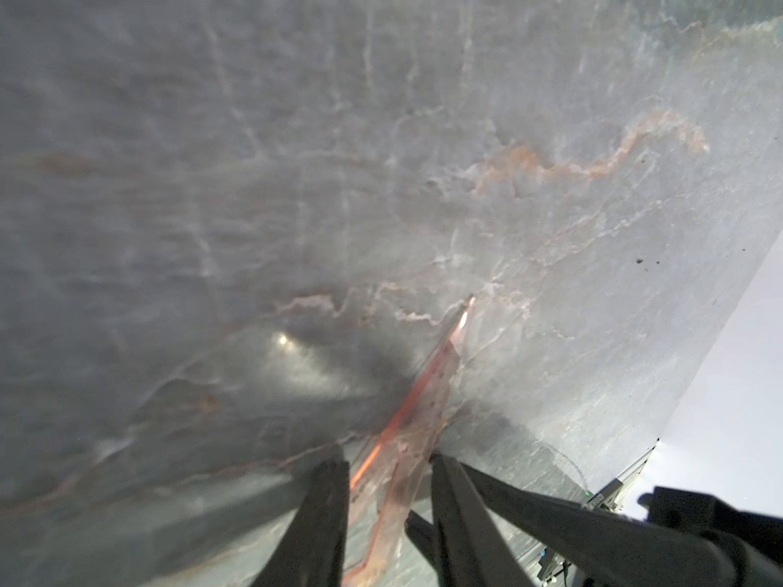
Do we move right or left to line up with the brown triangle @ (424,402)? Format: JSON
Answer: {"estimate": "right"}
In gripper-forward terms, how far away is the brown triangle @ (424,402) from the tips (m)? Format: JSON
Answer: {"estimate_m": 0.019}
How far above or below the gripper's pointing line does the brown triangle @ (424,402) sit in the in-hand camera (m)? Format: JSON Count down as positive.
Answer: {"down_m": -0.008}
